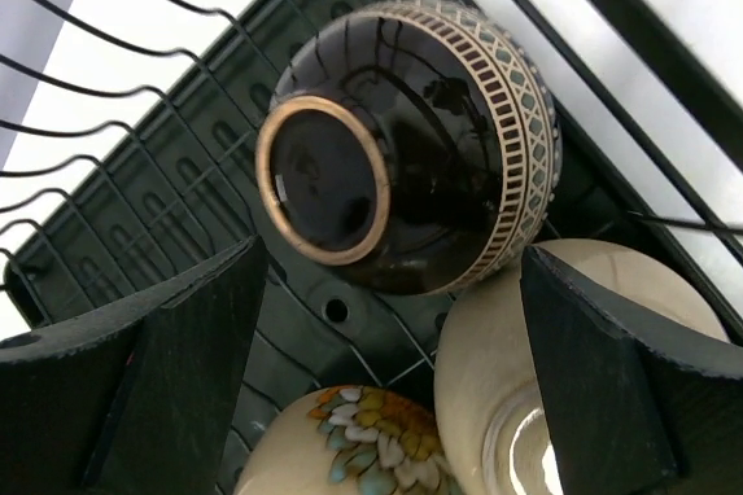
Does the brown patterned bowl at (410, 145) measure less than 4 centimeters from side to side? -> no
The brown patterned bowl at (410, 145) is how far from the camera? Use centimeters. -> about 14 centimeters
